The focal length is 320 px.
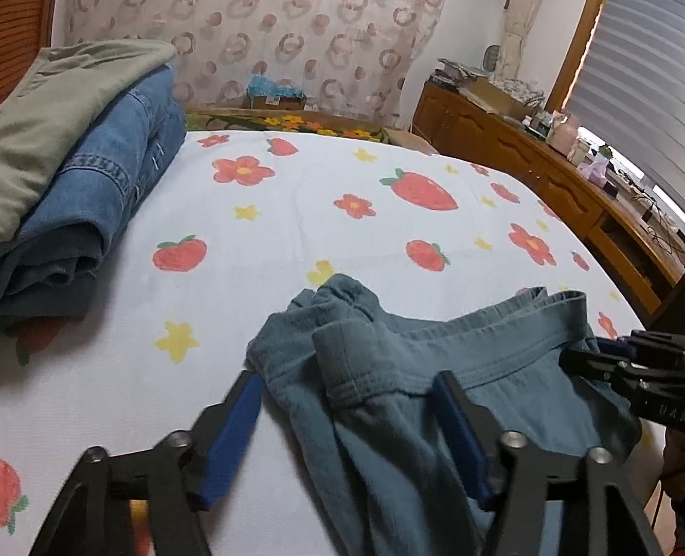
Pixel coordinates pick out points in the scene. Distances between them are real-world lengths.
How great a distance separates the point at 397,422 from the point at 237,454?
0.050 m

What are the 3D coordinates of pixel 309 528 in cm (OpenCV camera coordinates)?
(-1.2, 8.8, 8.6)

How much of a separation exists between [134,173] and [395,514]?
7.18 inches

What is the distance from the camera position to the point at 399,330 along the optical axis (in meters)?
0.153

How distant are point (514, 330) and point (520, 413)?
46 mm

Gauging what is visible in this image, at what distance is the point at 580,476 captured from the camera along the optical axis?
0.050 m

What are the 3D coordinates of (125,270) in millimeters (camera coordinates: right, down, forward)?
(-119, -6, 145)

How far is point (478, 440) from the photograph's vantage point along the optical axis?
0.069 meters

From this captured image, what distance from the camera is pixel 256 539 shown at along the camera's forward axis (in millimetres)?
79

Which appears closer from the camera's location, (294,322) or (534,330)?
(294,322)

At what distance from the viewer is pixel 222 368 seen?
0.125 m

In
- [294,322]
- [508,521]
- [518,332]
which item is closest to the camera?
[508,521]

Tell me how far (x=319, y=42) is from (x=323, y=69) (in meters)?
0.175

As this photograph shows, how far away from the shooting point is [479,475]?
2.36 inches

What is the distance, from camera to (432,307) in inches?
7.28

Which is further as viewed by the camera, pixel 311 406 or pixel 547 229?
pixel 547 229

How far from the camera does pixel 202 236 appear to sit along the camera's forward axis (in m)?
0.178
